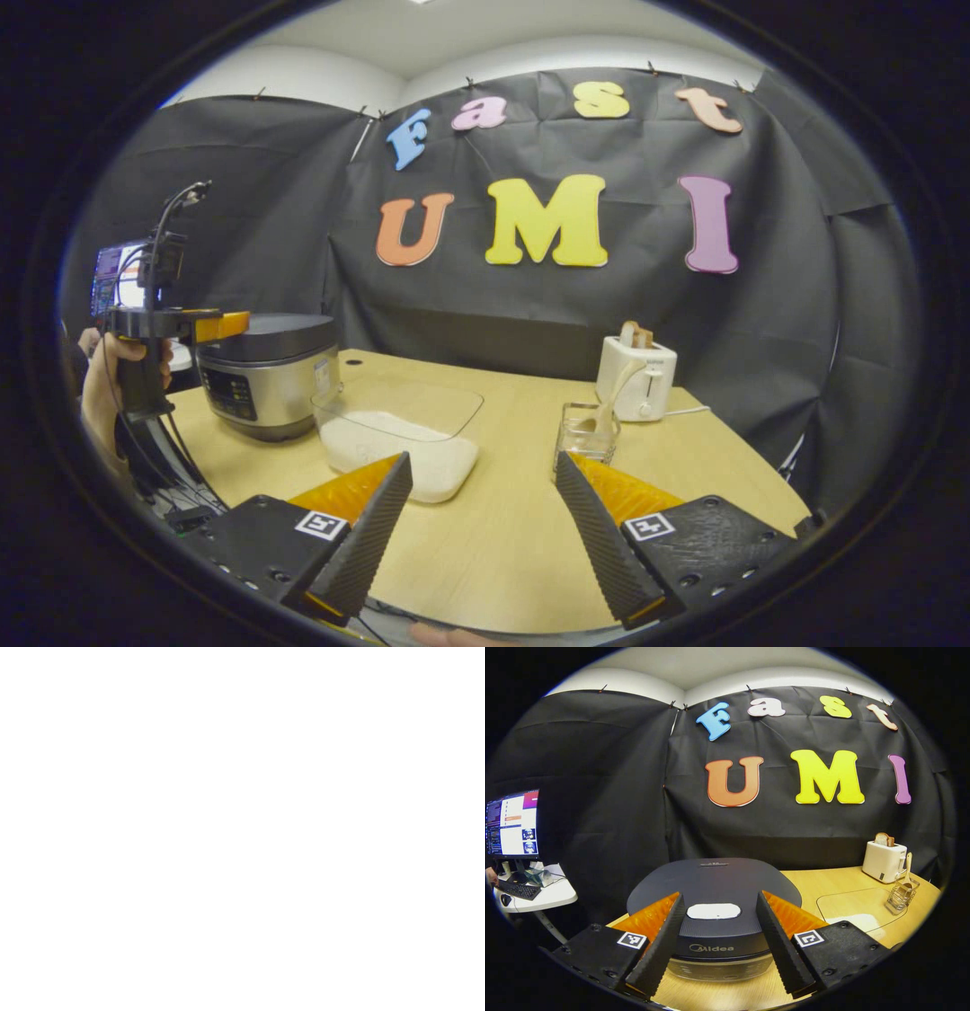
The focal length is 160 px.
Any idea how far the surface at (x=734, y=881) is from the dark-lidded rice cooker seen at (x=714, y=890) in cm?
About 3.6 cm

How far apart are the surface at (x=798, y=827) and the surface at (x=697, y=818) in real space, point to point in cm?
About 49.9 cm

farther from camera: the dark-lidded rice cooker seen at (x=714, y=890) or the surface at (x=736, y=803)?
The surface at (x=736, y=803)

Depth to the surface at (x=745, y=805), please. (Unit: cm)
About 73.9 cm

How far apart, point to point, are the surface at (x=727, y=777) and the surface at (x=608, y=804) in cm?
About 63.1 cm

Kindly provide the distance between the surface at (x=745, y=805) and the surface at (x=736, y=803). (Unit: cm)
About 4.7 cm

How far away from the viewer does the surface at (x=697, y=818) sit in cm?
About 82.2 cm

